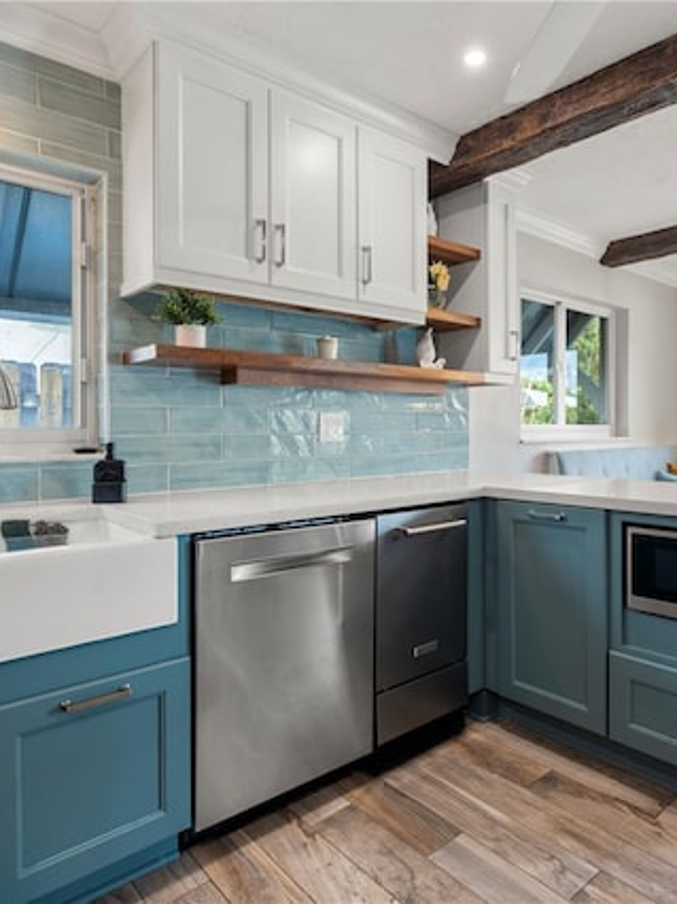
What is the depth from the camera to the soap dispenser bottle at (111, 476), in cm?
201.2
